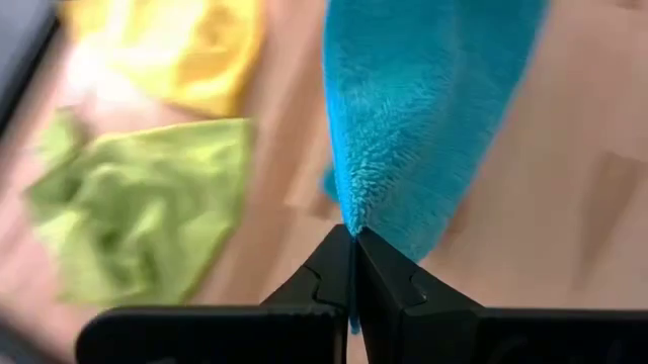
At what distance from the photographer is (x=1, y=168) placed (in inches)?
14.96

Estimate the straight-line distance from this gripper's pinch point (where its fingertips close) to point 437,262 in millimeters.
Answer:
190

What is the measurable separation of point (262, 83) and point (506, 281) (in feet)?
0.948

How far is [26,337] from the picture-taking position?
1.079 feet

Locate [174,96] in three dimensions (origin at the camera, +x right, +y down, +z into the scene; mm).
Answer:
(-161, -94, 345)

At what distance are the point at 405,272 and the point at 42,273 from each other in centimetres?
42.2

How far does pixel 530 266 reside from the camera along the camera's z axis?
0.260 m

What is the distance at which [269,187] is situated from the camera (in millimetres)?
314

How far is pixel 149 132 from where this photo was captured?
338 mm

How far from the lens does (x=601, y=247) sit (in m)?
0.254

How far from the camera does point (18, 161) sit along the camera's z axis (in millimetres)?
378

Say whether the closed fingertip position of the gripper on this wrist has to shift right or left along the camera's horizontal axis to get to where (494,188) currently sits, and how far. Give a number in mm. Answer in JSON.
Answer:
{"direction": "right", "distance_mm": 132}

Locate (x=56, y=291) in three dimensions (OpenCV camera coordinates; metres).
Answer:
(-0.279, 0.110, 0.334)

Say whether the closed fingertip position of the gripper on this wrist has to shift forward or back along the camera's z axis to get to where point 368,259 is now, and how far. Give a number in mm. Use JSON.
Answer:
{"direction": "back", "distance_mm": 28}

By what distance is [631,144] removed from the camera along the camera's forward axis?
10.38 inches

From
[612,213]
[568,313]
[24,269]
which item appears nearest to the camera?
[568,313]

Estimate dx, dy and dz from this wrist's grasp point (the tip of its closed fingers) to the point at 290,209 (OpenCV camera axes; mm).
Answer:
(-44, 4, 197)

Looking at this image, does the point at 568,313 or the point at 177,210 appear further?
the point at 177,210

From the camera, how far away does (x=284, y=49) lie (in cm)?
34.1

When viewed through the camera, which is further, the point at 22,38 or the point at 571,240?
the point at 22,38

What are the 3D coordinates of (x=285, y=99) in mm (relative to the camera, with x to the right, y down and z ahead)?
(-42, -86, 330)

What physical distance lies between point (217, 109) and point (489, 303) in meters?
0.305

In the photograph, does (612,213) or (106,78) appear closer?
(612,213)

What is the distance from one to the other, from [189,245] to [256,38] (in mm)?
217

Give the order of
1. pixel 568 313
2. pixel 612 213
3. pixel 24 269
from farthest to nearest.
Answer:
pixel 24 269
pixel 612 213
pixel 568 313

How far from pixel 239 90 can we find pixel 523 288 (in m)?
0.314

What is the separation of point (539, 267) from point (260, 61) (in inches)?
12.60
